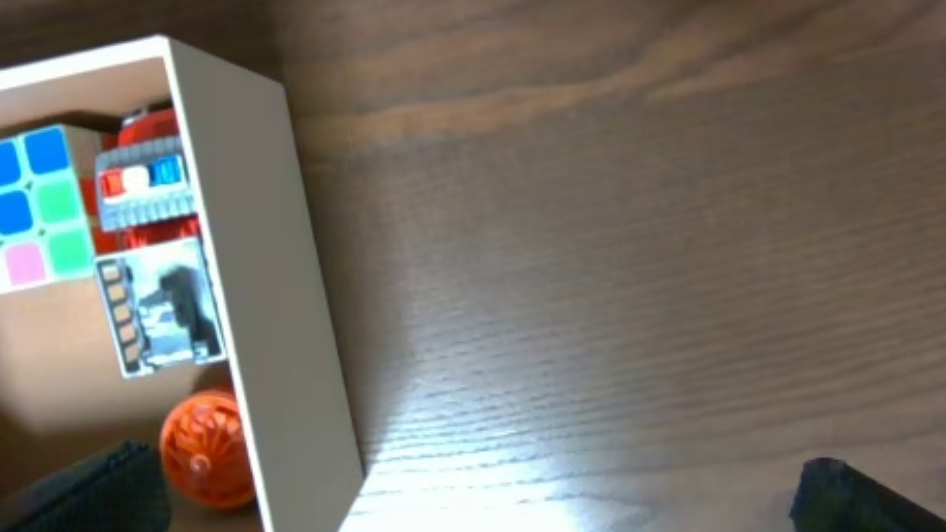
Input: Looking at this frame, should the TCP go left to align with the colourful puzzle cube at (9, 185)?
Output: yes
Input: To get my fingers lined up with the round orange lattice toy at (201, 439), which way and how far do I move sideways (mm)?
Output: left by 115 millimetres
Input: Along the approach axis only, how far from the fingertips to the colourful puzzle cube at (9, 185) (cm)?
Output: around 16.7 centimetres
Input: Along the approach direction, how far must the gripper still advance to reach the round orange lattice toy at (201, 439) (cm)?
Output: around 15.1 centimetres
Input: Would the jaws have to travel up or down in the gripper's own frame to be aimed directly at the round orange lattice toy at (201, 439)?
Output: down
